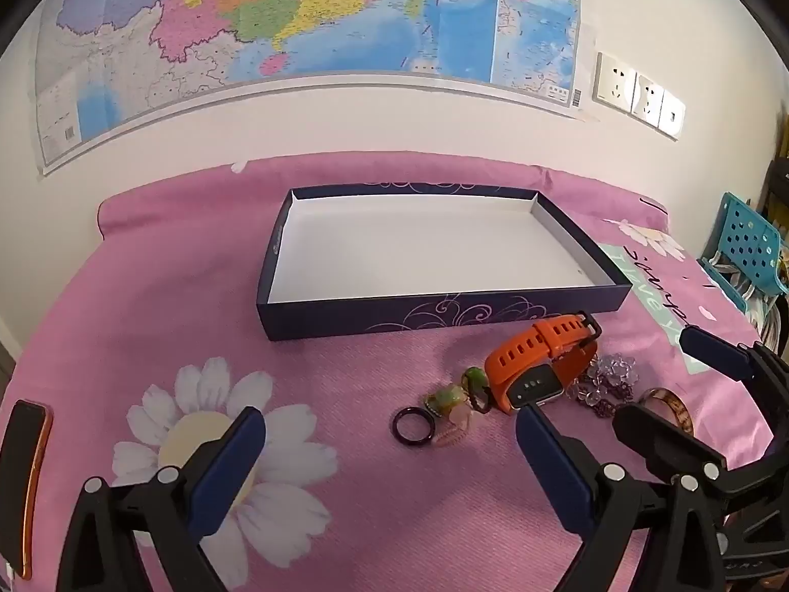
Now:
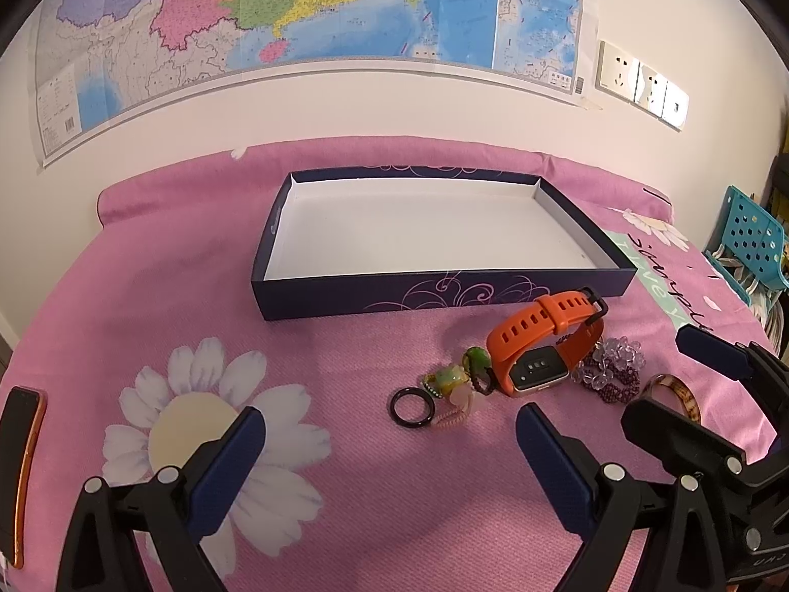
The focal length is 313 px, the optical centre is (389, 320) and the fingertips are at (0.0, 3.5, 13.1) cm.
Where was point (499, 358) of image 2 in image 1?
[496, 381]
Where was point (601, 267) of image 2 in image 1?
[597, 283]
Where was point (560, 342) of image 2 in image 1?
[556, 361]
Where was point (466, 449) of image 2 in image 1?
[466, 465]
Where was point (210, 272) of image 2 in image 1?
[213, 290]
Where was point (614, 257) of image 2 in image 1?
[609, 272]
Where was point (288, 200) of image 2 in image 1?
[290, 217]
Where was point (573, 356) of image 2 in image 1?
[567, 375]
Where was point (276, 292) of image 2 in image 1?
[280, 314]
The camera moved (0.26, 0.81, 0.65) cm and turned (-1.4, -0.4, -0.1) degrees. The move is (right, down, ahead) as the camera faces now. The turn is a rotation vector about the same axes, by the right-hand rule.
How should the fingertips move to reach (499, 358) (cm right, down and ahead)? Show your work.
Match in image 1: (496, 381)
Lens distortion: too large to triangulate
Depth ≈ 13.2 cm
Right of the camera ≈ 4.9 cm
Down from the camera ≈ 1.7 cm
Offset = (right, down, depth) - fingertips = (4.9, 1.7, 13.2) - (0.0, 3.5, 13.1) = (4.9, -1.8, 0.1) cm
If I closed now, would that point be between the fingertips? maybe
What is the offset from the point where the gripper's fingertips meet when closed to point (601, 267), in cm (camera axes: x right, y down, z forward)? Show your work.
Match in image 1: (597, 283)
Lens distortion: too large to triangulate
Depth ≈ 24.7 cm
Right of the camera ≈ 20.3 cm
Down from the camera ≈ -5.1 cm
Offset = (right, down, depth) - fingertips = (20.3, -5.1, 24.7) - (0.0, 3.5, 13.1) = (20.3, -8.6, 11.6) cm
If I closed now, would that point be between the fingertips? no
